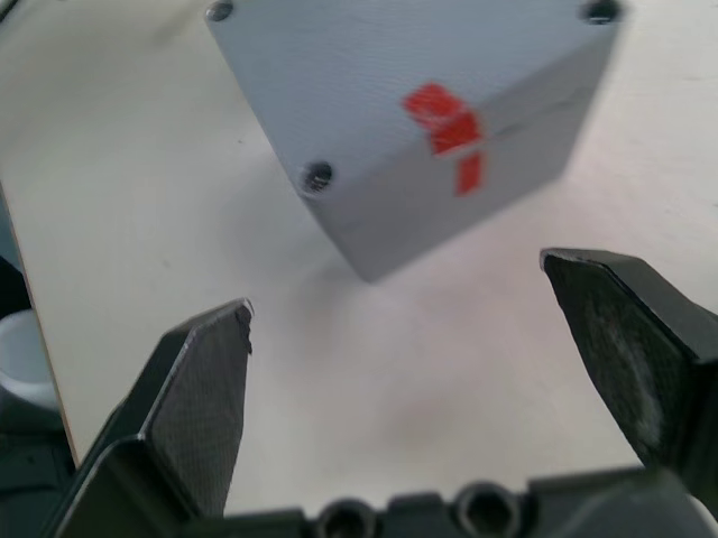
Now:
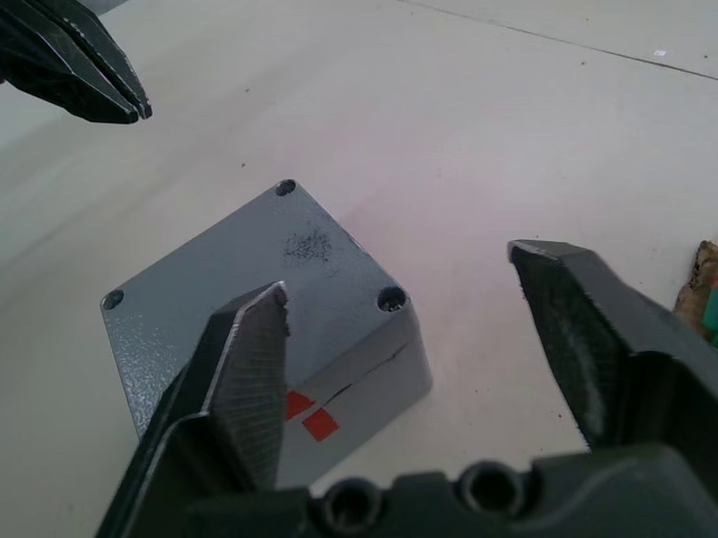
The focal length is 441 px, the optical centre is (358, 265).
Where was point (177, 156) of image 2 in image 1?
out of view
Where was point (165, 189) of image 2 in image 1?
out of view
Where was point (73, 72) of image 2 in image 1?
out of view
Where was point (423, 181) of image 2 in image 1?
out of view
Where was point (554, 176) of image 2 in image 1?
out of view
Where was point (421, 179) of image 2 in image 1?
out of view
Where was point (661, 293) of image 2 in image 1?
out of view
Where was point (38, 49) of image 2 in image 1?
out of view
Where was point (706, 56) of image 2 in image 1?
out of view
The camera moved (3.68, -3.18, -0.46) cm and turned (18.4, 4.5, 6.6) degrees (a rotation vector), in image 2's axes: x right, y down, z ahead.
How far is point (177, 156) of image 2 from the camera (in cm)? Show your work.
In image 1: out of view, so can't triangulate
Depth ~ 26.5 cm
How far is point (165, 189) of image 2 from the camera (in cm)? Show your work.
In image 1: out of view, so can't triangulate
Depth ~ 24.8 cm
